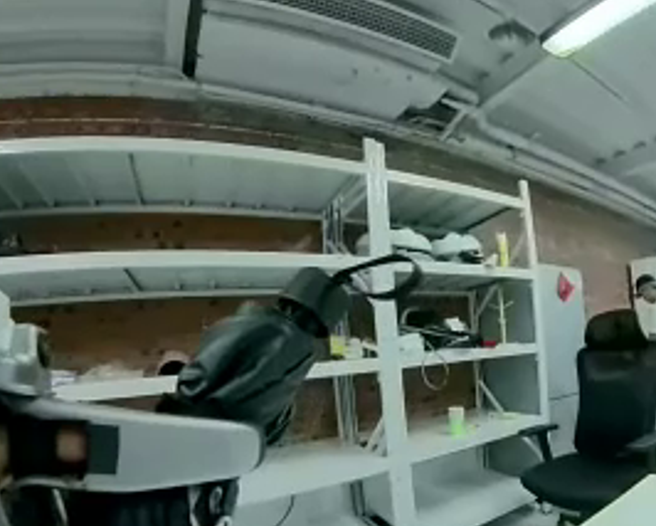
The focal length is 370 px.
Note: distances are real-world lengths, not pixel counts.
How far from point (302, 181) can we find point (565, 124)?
247.0 centimetres

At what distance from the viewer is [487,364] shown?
2.220m

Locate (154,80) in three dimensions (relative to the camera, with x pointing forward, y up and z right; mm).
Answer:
(1998, 984, -946)

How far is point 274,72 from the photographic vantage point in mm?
2070

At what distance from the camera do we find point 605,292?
3099 mm

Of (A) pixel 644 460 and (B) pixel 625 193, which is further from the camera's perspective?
(B) pixel 625 193

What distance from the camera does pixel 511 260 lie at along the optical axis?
2038mm

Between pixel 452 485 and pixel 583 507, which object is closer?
pixel 583 507

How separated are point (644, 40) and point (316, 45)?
1992 mm

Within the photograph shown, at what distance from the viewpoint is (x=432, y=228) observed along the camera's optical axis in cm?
243.5

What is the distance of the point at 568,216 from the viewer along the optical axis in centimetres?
314.7

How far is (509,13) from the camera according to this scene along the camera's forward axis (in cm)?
171.8

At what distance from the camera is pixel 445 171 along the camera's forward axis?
8.917ft

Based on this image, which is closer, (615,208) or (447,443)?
(447,443)

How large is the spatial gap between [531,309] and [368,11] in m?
1.793

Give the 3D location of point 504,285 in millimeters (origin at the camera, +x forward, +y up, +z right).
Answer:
(2110, -104, 1063)

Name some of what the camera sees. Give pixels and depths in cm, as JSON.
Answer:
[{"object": "umbrella", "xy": [250, 366], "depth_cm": 18.2}]

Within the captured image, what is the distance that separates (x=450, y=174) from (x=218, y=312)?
6.199 feet
